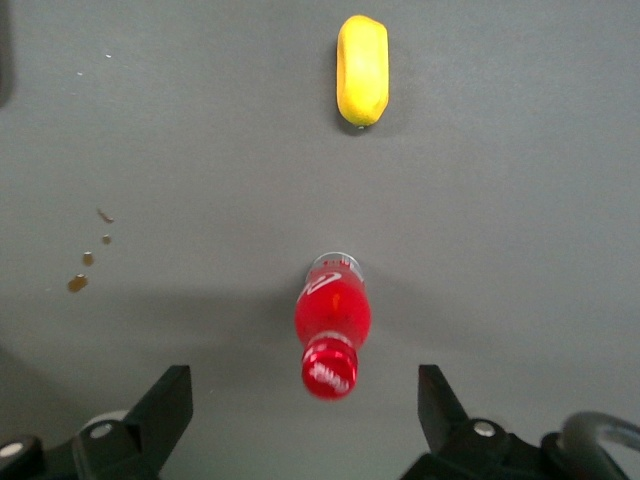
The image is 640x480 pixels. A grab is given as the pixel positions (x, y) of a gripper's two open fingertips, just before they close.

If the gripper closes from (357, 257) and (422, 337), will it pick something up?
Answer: No

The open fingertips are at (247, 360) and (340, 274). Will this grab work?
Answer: No

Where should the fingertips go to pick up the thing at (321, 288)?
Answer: [[285, 334], [379, 335]]

